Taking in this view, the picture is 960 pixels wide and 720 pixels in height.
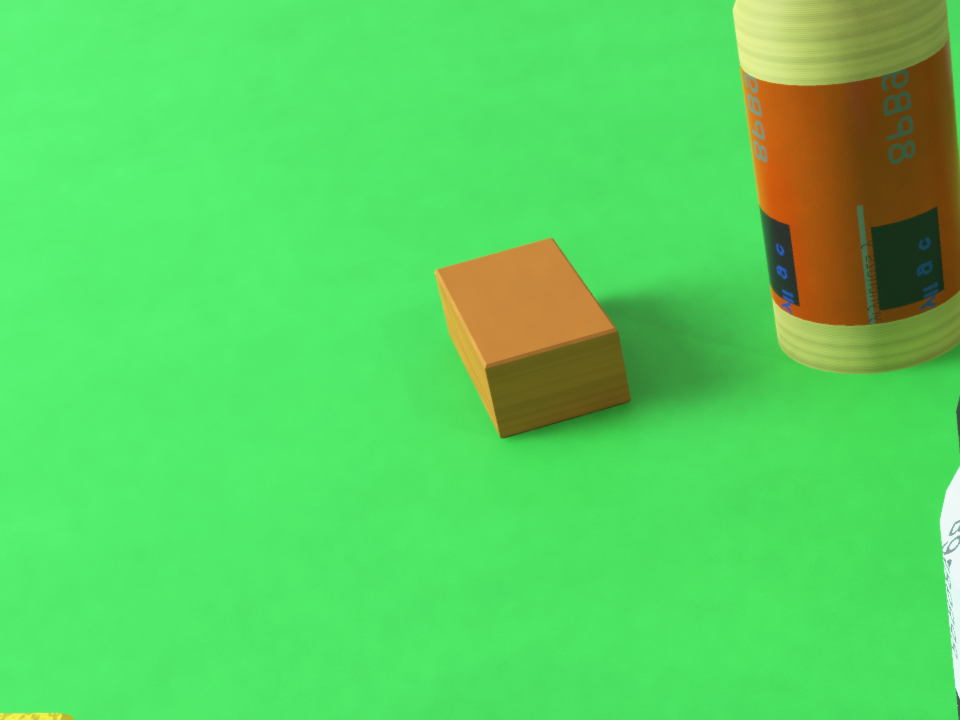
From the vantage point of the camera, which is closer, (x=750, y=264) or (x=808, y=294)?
(x=808, y=294)

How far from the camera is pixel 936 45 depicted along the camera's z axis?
44.9cm

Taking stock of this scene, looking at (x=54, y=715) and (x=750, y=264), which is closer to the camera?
(x=54, y=715)

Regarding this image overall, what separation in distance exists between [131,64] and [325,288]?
33.4cm

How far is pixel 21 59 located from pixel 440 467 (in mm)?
542

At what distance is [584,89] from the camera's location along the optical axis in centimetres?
72.6

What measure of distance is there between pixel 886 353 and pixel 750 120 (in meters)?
0.07

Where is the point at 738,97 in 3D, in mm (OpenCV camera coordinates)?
(99, -101, 683)

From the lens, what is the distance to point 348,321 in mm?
577

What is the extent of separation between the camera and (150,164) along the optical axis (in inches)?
29.54

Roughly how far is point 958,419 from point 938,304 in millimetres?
243

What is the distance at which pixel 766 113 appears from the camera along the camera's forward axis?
0.46 metres

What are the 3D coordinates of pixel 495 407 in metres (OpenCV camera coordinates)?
(0.004, 0.013, 0.486)

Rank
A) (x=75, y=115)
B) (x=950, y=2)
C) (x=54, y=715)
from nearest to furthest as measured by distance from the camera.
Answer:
(x=54, y=715), (x=950, y=2), (x=75, y=115)

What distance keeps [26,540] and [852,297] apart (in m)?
0.23

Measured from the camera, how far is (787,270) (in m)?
0.48

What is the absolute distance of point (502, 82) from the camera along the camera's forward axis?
29.66 inches

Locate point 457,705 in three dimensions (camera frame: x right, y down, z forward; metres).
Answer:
(-0.005, 0.076, 0.393)

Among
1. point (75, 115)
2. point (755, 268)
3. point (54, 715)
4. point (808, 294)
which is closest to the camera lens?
point (54, 715)

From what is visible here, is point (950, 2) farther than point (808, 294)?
Yes

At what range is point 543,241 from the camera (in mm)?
543

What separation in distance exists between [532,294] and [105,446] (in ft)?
0.45

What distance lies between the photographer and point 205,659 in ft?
1.40
